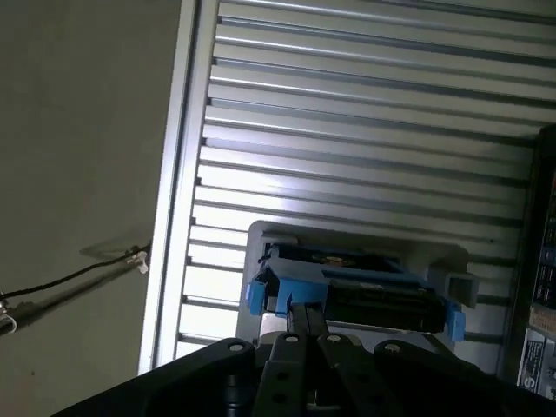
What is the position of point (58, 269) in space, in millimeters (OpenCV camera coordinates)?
(-757, 195, 1177)

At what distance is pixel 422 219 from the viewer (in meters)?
0.348

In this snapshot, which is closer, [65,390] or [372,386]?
[372,386]

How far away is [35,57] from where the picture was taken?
3.865 feet

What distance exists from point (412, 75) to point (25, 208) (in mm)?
1313

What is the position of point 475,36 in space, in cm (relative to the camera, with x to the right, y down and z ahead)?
(19.9, -17.7, 34.2)

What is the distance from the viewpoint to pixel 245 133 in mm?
350

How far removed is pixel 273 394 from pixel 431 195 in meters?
0.316

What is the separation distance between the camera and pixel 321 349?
0.363 ft

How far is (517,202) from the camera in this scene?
0.348 m

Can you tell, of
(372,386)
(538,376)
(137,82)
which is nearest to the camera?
(372,386)

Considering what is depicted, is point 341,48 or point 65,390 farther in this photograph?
point 65,390

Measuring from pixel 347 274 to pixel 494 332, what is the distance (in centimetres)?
23.5

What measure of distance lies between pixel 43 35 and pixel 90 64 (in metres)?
0.201

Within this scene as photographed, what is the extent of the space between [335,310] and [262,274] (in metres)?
0.047

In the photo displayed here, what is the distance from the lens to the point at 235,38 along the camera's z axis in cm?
34.8

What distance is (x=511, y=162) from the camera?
346 millimetres

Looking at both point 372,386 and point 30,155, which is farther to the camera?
point 30,155

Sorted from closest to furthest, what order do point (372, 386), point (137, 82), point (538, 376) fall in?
point (372, 386) → point (538, 376) → point (137, 82)

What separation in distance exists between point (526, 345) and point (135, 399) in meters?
0.382

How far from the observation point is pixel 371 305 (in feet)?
0.620

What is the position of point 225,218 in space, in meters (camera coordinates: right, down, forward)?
(-0.053, 0.005, 0.351)

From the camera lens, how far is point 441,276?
31.6 cm
